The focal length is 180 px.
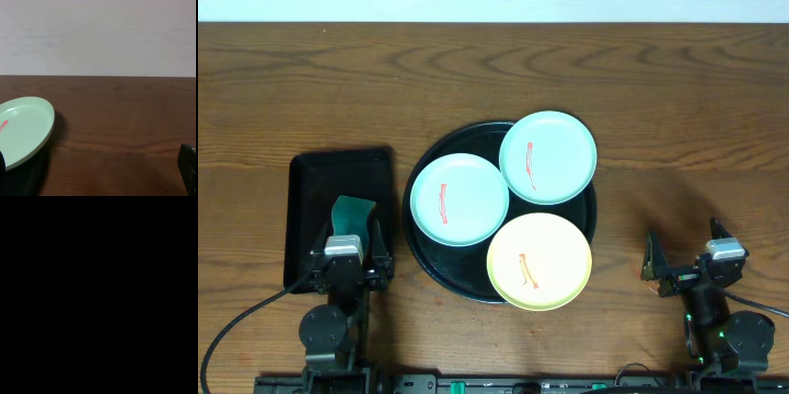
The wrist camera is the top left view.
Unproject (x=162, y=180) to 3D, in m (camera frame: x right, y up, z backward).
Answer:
(0.100, -0.127, -0.279)

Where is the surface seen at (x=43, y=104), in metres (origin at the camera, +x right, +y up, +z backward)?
(-0.120, -0.015, -0.382)

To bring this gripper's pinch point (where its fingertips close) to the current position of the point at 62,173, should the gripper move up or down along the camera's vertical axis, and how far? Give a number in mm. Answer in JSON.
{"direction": "down", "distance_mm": 90}

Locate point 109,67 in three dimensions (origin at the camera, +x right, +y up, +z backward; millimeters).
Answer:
(37, 105, -605)

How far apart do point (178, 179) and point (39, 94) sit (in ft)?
1.335

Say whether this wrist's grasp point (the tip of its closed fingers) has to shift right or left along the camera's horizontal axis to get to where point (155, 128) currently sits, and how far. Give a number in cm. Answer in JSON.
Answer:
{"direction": "right", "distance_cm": 12.8}

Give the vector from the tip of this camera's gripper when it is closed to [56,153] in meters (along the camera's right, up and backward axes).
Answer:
(-0.071, -0.069, -0.229)

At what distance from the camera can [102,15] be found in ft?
1.721

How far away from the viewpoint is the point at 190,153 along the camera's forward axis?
8.8 cm

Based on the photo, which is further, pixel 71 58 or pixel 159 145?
pixel 71 58

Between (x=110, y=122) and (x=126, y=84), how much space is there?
202 millimetres

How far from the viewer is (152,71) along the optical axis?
601mm

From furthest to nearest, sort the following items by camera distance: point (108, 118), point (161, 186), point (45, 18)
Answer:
point (45, 18)
point (108, 118)
point (161, 186)

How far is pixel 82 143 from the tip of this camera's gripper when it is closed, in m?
0.258

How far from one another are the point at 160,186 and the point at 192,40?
1.480 ft

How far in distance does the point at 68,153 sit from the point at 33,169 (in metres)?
0.069

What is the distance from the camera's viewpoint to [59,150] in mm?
331

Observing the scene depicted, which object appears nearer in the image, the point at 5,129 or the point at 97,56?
the point at 5,129

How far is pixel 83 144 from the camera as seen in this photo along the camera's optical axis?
1.126 feet

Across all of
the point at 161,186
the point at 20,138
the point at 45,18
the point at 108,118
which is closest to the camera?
the point at 161,186

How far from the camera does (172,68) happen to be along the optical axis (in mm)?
592

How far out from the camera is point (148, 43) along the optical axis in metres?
0.558

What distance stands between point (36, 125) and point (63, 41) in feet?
1.073

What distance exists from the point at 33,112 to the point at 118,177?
0.742 ft

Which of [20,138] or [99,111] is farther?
[99,111]

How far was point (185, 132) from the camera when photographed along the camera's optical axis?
37.4 centimetres

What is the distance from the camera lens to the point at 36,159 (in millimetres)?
297
